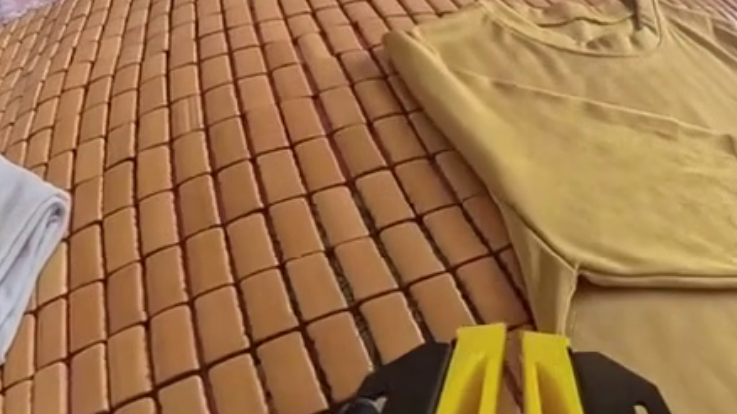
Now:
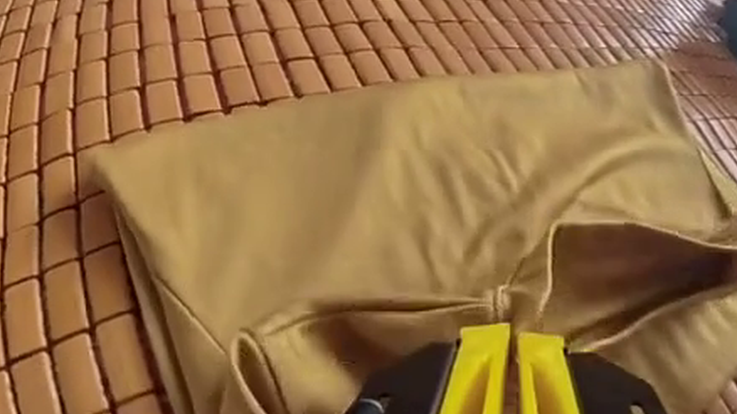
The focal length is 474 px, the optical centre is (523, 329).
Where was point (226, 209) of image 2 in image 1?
[579, 224]
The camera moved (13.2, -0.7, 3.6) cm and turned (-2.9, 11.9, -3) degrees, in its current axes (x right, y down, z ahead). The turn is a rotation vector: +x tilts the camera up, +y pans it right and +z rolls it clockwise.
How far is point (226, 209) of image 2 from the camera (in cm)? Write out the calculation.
Match in image 1: (579, 224)
Lens distortion: too large to triangulate
Depth by eye: about 20.9 cm
